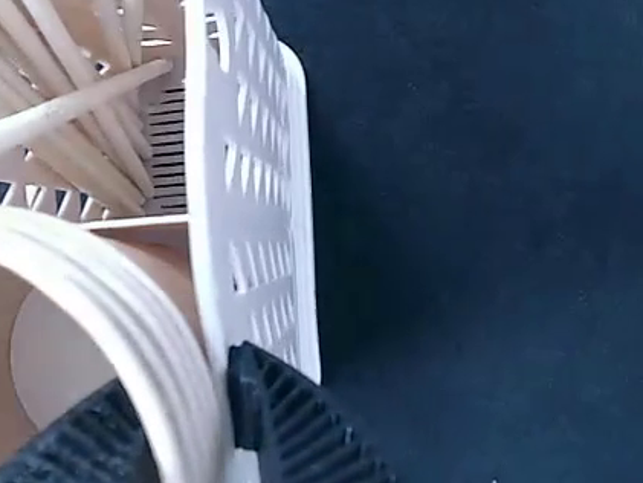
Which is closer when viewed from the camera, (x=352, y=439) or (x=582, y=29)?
(x=352, y=439)

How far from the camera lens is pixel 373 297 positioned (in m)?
0.277

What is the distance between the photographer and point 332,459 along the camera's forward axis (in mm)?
100

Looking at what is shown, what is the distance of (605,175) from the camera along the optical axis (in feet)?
0.898

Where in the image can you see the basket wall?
[248, 205]

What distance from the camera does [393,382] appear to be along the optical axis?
279 mm

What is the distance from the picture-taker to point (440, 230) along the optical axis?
273mm

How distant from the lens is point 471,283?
0.901ft

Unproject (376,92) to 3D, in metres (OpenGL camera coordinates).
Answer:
(0.021, 0.057, -0.270)

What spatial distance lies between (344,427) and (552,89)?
20.3 cm

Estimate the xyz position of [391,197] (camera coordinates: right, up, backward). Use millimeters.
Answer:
(27, 17, -273)

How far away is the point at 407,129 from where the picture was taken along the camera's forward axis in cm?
27.1

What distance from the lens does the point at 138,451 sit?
0.321 feet

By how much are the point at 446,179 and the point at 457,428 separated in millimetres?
98

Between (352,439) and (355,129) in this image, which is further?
(355,129)

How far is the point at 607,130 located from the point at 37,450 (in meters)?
0.241

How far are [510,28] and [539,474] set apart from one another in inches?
6.78
